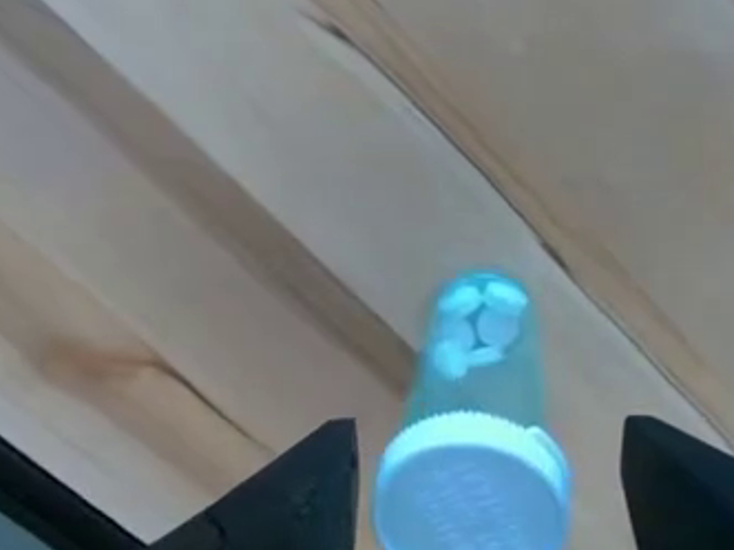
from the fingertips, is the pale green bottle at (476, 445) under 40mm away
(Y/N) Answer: Y
